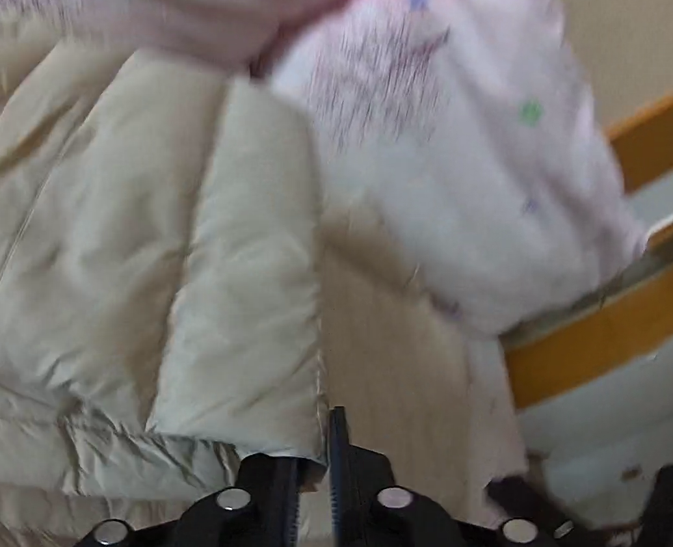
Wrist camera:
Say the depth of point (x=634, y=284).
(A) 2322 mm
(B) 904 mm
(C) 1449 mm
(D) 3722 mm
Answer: C
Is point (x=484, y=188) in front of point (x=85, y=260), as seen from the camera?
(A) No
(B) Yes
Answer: A
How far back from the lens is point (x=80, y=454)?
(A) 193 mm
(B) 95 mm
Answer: B
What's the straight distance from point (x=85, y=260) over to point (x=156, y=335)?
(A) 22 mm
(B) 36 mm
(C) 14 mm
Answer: B
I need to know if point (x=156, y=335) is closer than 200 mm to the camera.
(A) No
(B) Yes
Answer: B
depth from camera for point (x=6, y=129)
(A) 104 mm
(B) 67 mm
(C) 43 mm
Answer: A
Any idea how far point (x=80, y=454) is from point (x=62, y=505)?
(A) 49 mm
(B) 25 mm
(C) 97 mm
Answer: B
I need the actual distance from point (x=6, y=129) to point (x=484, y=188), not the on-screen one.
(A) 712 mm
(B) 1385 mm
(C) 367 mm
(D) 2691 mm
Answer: C
